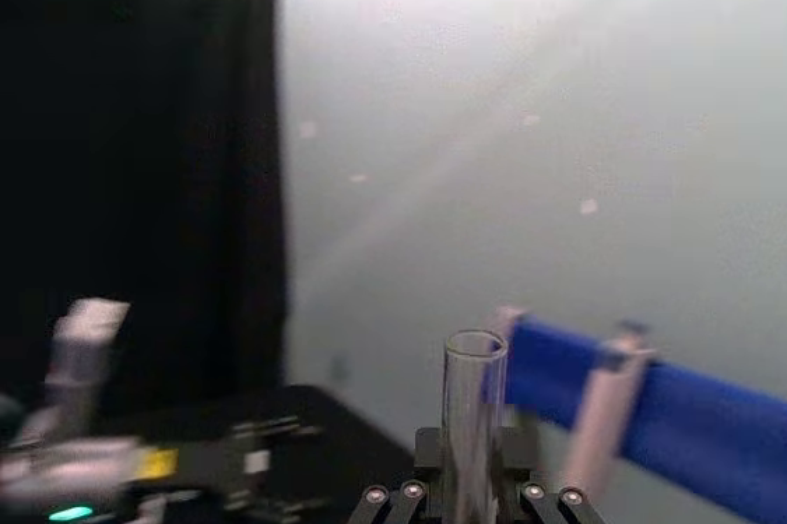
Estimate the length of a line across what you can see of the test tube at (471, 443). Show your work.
Real span ≈ 1.5 cm
Edges: (441, 442), (499, 445)
Span in the image = √((499 - 441)² + (445 - 442)²) = 58 px
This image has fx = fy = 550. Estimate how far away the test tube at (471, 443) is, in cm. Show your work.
Distance = focal length × real span / span in the image = 550 × 1.5 / 58 = 14.2 cm
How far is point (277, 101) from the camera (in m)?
1.058
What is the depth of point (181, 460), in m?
0.438
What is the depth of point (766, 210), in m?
0.398
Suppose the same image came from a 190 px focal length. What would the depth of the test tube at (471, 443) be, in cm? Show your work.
Distance = focal length × real span / span in the image = 190 × 1.5 / 58 = 4.9 cm
